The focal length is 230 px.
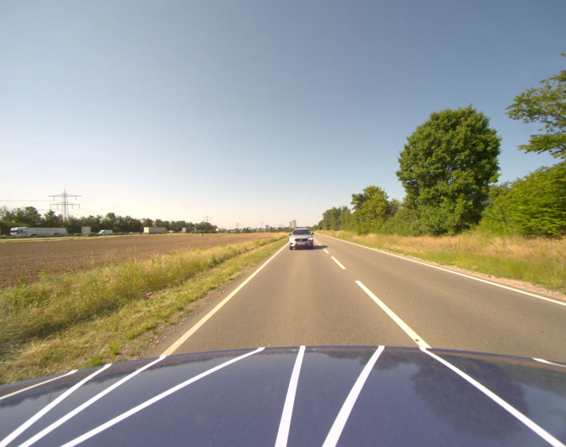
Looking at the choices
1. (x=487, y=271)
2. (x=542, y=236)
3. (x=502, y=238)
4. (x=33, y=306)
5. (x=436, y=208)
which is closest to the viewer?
(x=33, y=306)

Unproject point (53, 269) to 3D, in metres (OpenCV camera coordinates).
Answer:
(-11.68, 2.40, 13.00)

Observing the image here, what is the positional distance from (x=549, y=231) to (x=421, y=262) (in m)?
4.76

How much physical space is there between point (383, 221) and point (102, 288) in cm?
2867

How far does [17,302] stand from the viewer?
16.6 feet

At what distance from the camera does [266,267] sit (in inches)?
419

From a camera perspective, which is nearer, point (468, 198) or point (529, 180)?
point (529, 180)

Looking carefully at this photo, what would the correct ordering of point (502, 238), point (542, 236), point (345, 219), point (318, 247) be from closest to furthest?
1. point (542, 236)
2. point (502, 238)
3. point (318, 247)
4. point (345, 219)

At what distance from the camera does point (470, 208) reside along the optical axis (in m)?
12.8

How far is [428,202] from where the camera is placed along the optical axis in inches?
584

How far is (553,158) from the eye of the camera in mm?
7263

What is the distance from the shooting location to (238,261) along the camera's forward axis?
13271 mm

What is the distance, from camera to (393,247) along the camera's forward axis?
16329 millimetres

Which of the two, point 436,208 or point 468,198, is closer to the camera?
point 468,198

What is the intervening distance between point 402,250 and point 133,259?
18.1m

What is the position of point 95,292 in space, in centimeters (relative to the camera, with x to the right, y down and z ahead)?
(-464, 173, 621)

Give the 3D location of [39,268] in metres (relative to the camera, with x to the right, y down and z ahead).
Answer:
(-12.95, 2.46, 13.65)

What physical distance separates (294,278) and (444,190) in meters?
11.3

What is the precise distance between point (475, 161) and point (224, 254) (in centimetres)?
1709

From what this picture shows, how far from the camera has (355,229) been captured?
4337 centimetres

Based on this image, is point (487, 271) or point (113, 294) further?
point (487, 271)

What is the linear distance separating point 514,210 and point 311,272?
10099mm

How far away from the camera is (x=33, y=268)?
13.9 m
